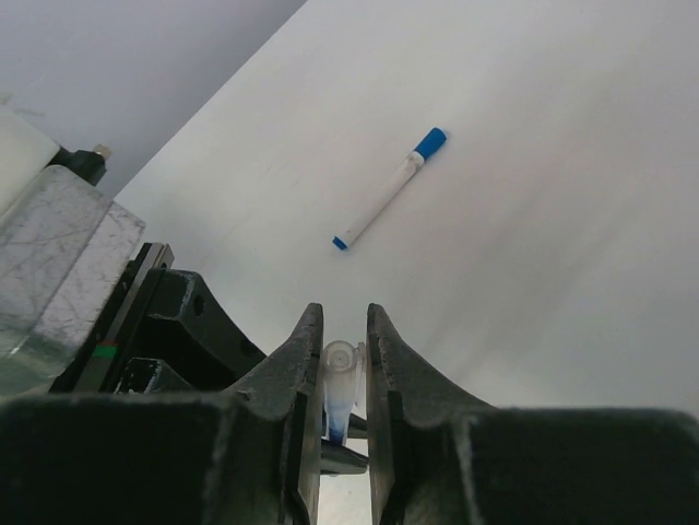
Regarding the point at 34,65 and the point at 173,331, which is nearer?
the point at 173,331

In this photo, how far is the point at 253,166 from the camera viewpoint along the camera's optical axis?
49.1 cm

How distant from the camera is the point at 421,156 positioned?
390mm

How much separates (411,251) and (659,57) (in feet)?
0.861

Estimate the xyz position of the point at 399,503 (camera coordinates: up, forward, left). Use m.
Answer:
(-0.037, 0.065, -0.007)

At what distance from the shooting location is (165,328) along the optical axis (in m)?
0.140

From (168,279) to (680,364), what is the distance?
28.7cm

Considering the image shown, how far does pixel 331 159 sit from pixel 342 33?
210mm

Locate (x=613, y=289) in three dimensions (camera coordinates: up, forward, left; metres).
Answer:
(-0.018, 0.286, -0.176)

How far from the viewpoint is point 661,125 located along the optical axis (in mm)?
325

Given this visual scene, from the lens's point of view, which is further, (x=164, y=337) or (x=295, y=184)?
(x=295, y=184)

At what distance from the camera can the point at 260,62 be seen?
0.589m

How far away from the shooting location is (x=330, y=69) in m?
0.519

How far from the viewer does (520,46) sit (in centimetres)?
41.8

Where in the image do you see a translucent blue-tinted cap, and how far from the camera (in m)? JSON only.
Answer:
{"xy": [343, 381], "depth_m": 0.127}

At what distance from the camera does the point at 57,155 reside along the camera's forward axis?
0.325 feet

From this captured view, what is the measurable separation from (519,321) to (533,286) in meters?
0.029

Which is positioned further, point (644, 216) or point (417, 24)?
point (417, 24)
